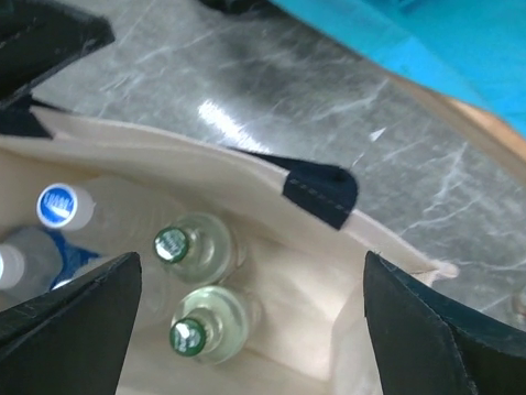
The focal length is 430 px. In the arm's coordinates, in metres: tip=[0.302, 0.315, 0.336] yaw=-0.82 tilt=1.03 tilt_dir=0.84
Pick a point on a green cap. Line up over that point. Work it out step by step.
Green cap: pixel (188, 337)
Where the gripper would land: (305, 268)
Gap right in the picture ≈ -0.073 m
Gap up in the picture ≈ -0.049 m
Picture right, in the arm's axes = (cos(yaw), sin(yaw)) = (cos(-0.82), sin(-0.82)) = (0.682, -0.731)
Picture up, in the arm's axes = (-sin(yaw), cos(yaw)) = (0.731, 0.682)
Move = gap right * picture right + gap up * picture up = -0.073 * (0.682, -0.731) + (-0.049) * (0.731, 0.682) = (-0.086, 0.020) m
New position = tip + move = (0.302, 0.315) + (-0.086, 0.020) = (0.216, 0.335) m
Distance to move = sqrt((-0.086)^2 + 0.020^2) = 0.088 m
Already lined up (within 0.02 m)? 0.088 >= 0.02, so no
